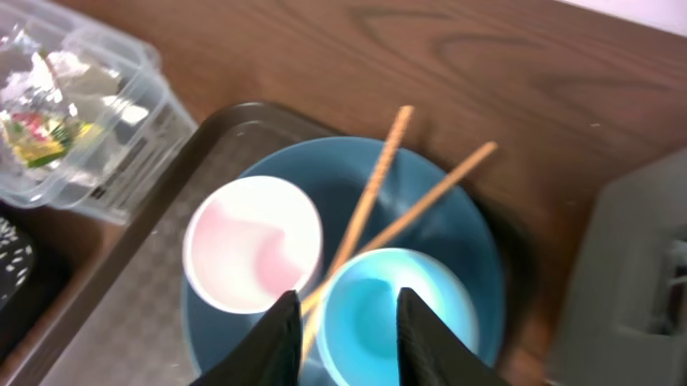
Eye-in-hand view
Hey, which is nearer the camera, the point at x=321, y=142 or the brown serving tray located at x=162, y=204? The point at x=321, y=142 is closer to the camera.
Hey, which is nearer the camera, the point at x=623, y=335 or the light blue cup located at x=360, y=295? The point at x=623, y=335 is closer to the camera.
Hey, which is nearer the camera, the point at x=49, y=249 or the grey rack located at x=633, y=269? The grey rack located at x=633, y=269 is closer to the camera.
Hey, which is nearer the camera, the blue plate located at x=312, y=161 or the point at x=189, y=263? The point at x=189, y=263 is closer to the camera.
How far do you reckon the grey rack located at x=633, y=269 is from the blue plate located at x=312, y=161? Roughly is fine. approx 8 in
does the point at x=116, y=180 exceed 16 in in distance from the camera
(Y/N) N
